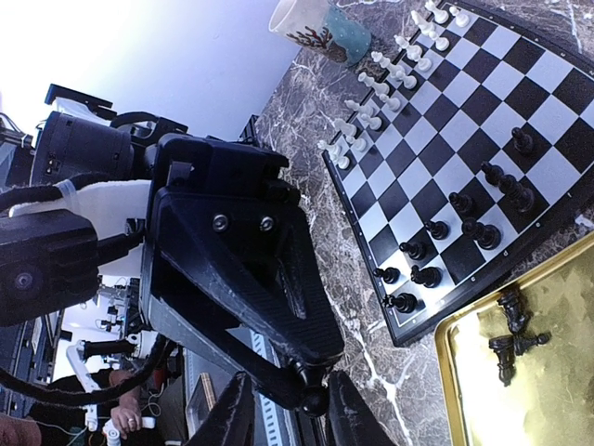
range to pixel x=327, y=238 (centimetres): 41
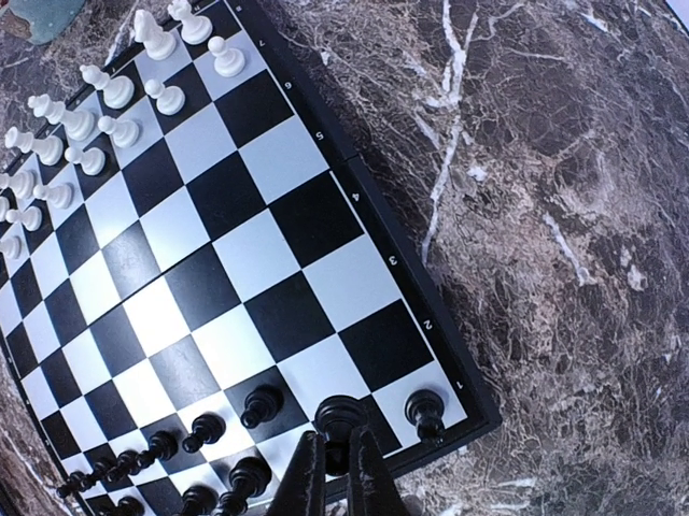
range to pixel x=164, y=476 (centimetres): 17
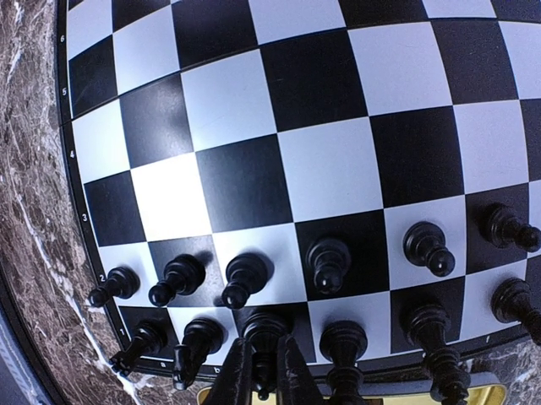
range to pixel x=46, y=240 (centimetres): 16
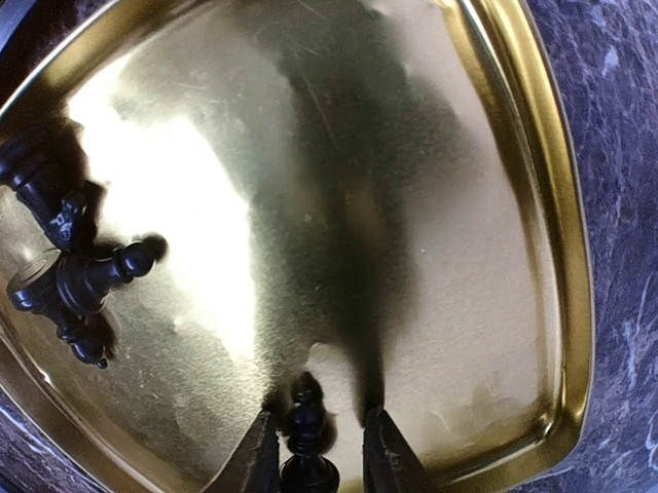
range to pixel x=307, y=209 (centimetres): 7
